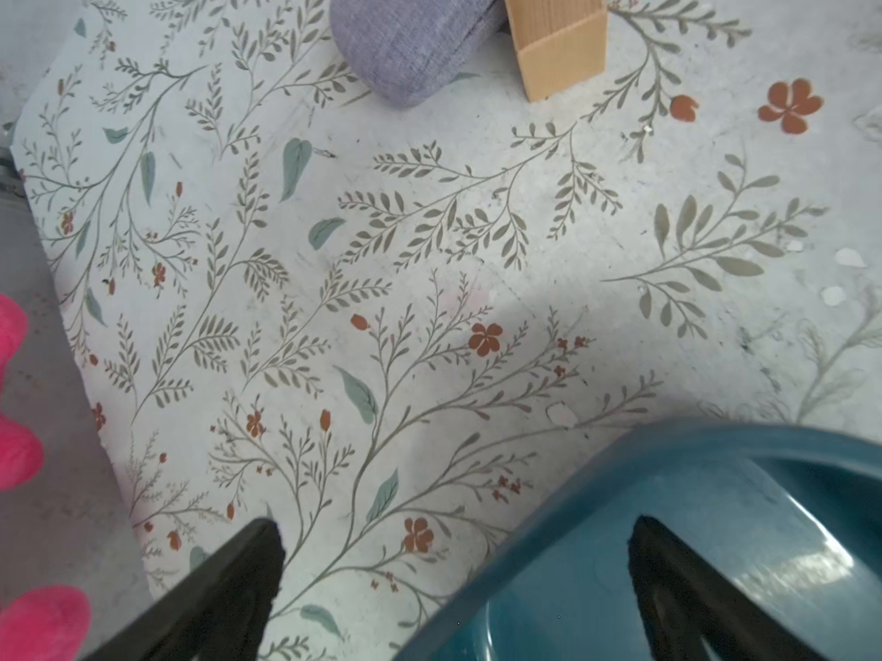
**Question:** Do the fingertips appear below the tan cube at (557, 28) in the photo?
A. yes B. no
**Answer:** A

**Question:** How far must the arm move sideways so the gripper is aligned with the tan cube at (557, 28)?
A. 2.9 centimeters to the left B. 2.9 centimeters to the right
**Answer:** B

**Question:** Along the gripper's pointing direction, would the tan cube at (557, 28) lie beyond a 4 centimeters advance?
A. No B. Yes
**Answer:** B

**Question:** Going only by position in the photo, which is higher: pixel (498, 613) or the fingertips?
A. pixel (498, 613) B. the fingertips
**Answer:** B

